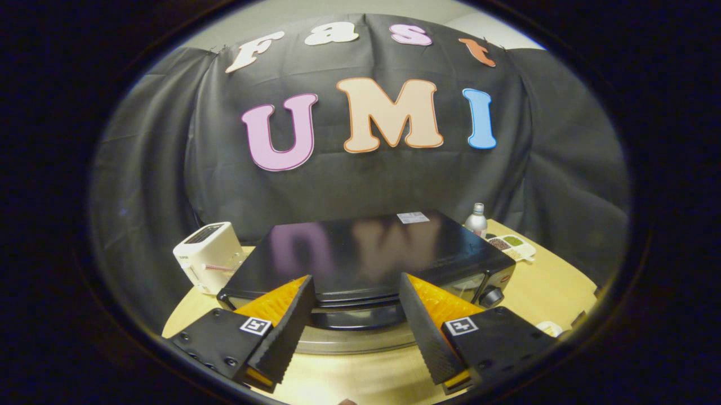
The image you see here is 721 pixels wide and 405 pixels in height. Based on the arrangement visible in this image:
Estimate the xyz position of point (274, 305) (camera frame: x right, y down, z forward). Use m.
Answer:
(-0.056, 0.068, 0.091)

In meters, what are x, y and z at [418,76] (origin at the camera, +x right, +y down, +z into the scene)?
(0.208, -0.593, 0.503)

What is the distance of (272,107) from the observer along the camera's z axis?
20.44 inches

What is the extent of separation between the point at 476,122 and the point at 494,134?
0.121 m

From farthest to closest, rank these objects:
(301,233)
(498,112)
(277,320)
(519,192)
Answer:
(519,192)
(498,112)
(301,233)
(277,320)

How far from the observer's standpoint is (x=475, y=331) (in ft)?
0.178

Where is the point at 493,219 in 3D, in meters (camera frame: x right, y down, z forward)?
(0.623, 0.051, 0.740)

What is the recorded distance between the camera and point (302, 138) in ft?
1.873

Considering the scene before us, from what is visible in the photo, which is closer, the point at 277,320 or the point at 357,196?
the point at 277,320

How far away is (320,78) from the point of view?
1.619ft

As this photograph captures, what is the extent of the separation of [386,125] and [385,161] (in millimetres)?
147

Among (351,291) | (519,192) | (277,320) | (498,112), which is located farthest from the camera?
(519,192)

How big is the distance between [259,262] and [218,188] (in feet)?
2.210

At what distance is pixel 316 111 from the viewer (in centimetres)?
54.1

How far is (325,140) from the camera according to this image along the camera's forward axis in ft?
1.904

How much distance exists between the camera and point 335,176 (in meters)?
0.627

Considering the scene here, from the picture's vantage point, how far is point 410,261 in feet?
0.609

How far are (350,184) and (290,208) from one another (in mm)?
251

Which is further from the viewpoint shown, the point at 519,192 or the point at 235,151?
the point at 519,192

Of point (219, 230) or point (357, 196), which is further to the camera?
point (357, 196)

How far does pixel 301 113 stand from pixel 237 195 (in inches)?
17.39

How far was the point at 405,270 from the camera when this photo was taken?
0.172 m

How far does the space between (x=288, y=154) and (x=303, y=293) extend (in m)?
0.604
